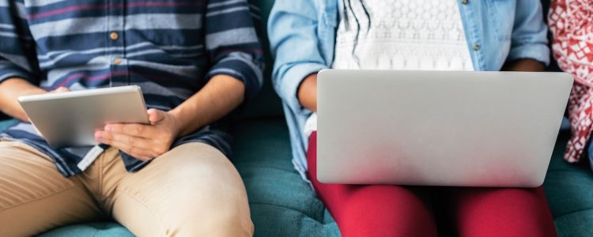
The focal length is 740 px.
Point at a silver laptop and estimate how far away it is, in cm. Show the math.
Location: (438, 126)
Opposite edges: (319, 129), (559, 124)
Span in the image = √((559 - 319)² + (129 - 124)²) = 240 px
Actual span ≈ 34.3 cm
Depth = focal length × actual span / span in the image = 740 × 34.3 / 240 = 105.8 cm
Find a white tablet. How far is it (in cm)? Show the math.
Location: (83, 114)
Opposite edges: (31, 120), (145, 104)
Span in the image = √((145 - 31)² + (120 - 104)²) = 115 px
Actual span ≈ 18.6 cm
Depth = focal length × actual span / span in the image = 740 × 18.6 / 115 = 119.7 cm
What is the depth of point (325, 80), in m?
1.029
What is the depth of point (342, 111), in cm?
105.3
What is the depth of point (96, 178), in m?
1.318
